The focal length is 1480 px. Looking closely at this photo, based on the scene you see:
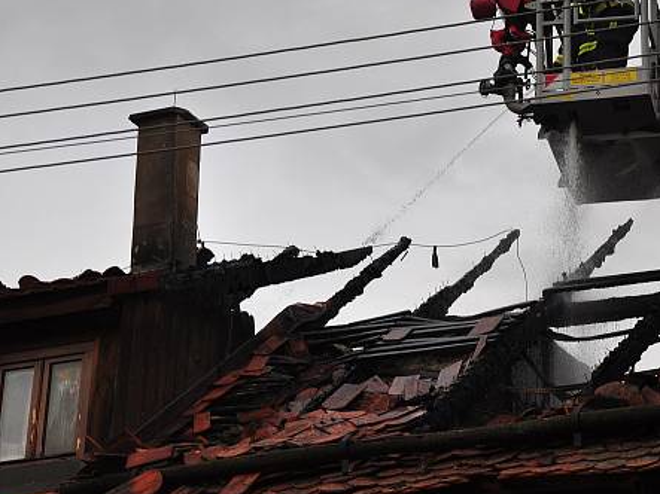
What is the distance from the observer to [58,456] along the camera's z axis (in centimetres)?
1387

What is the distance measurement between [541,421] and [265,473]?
230cm

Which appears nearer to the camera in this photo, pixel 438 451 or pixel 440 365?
pixel 438 451

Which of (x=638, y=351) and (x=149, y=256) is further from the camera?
(x=149, y=256)

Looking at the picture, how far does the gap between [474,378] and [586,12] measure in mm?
4364

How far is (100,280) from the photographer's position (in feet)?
45.7

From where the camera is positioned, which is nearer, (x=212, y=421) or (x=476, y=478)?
(x=476, y=478)

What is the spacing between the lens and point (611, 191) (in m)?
16.0

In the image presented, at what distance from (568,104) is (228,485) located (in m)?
5.72

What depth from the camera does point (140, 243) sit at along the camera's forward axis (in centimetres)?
1589

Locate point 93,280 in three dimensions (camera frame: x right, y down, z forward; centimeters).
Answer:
(-221, 31, 1398)

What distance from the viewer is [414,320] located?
52.0 ft

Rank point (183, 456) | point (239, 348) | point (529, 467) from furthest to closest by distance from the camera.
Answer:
point (239, 348) → point (183, 456) → point (529, 467)

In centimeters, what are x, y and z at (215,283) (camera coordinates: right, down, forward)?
(-116, 37, 1508)

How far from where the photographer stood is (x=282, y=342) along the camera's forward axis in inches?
604

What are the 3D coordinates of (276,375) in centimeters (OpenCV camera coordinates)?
(-52, 126, 1457)

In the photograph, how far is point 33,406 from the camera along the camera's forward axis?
14251 millimetres

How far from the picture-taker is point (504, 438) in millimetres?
10008

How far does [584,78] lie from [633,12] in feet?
3.01

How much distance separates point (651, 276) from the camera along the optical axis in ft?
44.9

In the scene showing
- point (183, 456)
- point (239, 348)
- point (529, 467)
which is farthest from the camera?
point (239, 348)

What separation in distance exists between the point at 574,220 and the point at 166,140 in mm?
4566

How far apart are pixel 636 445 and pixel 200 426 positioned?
17.4 ft
